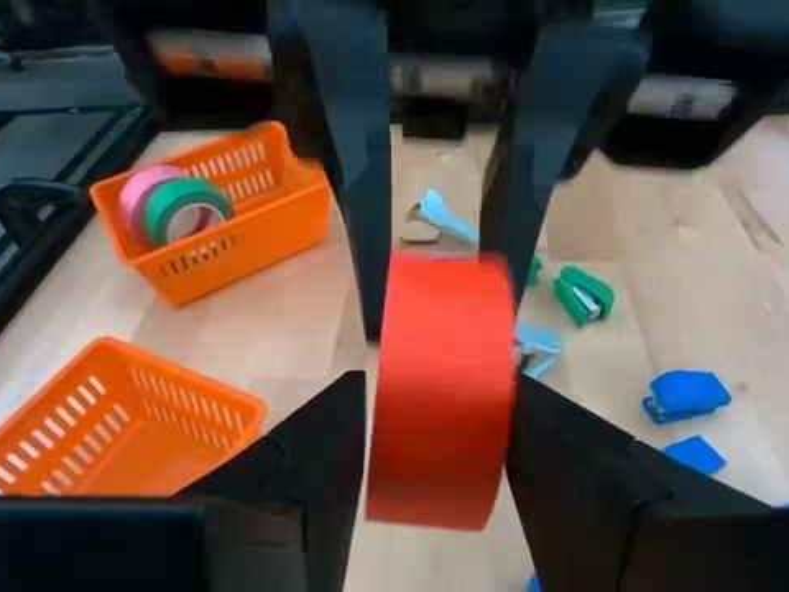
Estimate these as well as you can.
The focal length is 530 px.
If this photo were flipped horizontally, would the green roll at (179, 196) appear on the left or right side of the gripper?
A: right
B: left
A

Pushing it away from the image centre, which direction does the green roll at (179, 196) go: right or left?
A: left
B: right
A

